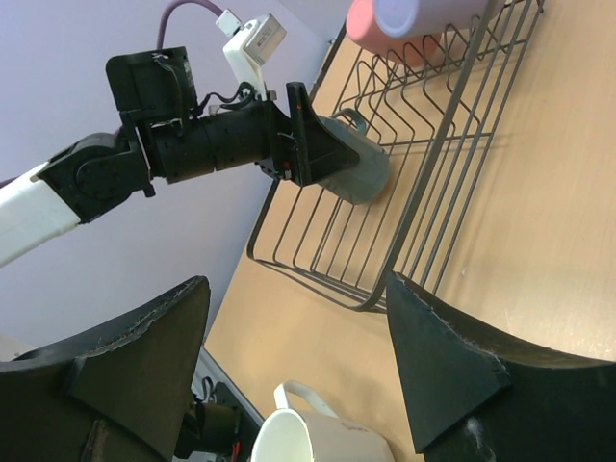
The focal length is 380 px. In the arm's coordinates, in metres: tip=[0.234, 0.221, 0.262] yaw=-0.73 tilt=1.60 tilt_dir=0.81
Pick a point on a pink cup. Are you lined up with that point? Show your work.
Pink cup: pixel (364, 33)
Spot straight below the gripper: (565, 407)
Gap right in the picture ~ 0.009 m (measured parallel to the ground, though from here the point appears left of the landing spot)
Gap up in the picture ~ 0.387 m
Picture right, in the arm's axes = (cos(yaw), sin(yaw)) = (cos(-0.73), sin(-0.73)) = (0.745, -0.667)
Picture up, in the arm's axes = (-sin(yaw), cos(yaw)) = (0.667, 0.745)
Move = gap right * picture right + gap up * picture up = 0.009 * (0.745, -0.667) + 0.387 * (0.667, 0.745) = (0.265, 0.282) m
Target = tip + move = (0.234, 0.221) + (0.265, 0.282) = (0.499, 0.503) m
Length of the move = sqrt(0.265**2 + 0.282**2) = 0.387 m
Lined up (within 0.02 m)? 0.387 >= 0.02, so no
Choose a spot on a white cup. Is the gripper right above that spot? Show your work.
White cup: pixel (294, 435)
Spot straight below the gripper: (565, 407)
Gap right in the picture ~ -0.199 m
Gap up in the picture ~ 0.009 m (measured parallel to the ground, though from here the point appears below the landing spot)
Picture right, in the arm's axes = (cos(yaw), sin(yaw)) = (cos(-0.73), sin(-0.73)) = (0.745, -0.667)
Picture up, in the arm's axes = (-sin(yaw), cos(yaw)) = (0.667, 0.745)
Move = gap right * picture right + gap up * picture up = -0.199 * (0.745, -0.667) + 0.009 * (0.667, 0.745) = (-0.142, 0.139) m
Target = tip + move = (0.234, 0.221) + (-0.142, 0.139) = (0.092, 0.360) m
Length of the move = sqrt((-0.142)**2 + 0.139**2) = 0.199 m
Lined up (within 0.02 m)? 0.199 >= 0.02, so no
